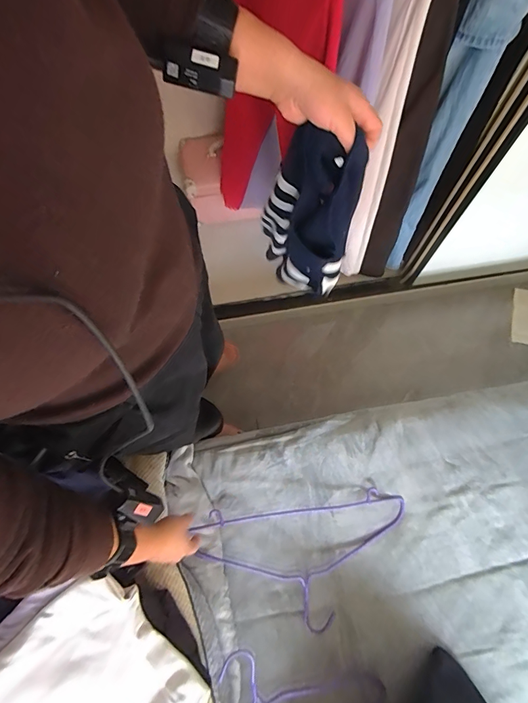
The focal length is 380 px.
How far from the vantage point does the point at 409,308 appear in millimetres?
1368

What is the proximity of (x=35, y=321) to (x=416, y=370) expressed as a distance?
1.356 m

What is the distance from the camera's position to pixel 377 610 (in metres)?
0.723

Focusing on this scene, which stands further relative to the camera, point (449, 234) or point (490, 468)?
point (449, 234)

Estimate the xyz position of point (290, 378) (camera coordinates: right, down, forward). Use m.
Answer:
(0.091, 0.091, 1.312)

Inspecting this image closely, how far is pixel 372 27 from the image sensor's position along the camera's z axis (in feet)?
2.166

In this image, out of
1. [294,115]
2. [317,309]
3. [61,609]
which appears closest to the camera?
[294,115]

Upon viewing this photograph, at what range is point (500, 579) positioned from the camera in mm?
740

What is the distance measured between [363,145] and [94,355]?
0.361m

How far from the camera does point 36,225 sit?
195 millimetres

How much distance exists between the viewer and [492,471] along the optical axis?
793mm

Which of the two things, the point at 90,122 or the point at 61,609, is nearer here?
the point at 90,122

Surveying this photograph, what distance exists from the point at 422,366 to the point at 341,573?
853 mm

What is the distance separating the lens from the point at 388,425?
2.700ft

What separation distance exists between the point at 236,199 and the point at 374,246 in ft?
1.540

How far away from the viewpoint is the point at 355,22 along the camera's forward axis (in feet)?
2.224

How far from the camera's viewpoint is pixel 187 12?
1.153ft

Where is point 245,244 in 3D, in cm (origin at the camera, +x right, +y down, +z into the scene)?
(-6.3, -36.2, 128.8)

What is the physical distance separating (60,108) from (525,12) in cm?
80.8

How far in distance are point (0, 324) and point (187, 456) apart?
0.653 meters

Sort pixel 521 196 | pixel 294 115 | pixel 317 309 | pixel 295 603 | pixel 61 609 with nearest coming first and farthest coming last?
pixel 294 115 → pixel 61 609 → pixel 295 603 → pixel 521 196 → pixel 317 309

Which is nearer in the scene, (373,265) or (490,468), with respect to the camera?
(490,468)

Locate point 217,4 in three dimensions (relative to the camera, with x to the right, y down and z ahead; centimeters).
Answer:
(-4.3, -32.1, 35.3)
